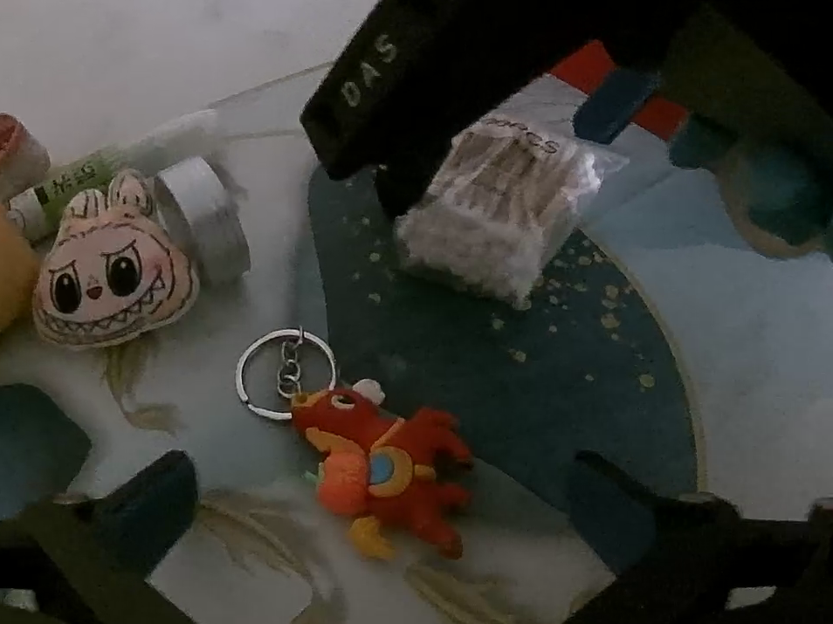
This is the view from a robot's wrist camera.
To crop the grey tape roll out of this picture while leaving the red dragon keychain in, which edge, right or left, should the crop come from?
left
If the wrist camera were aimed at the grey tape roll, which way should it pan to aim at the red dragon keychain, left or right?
right
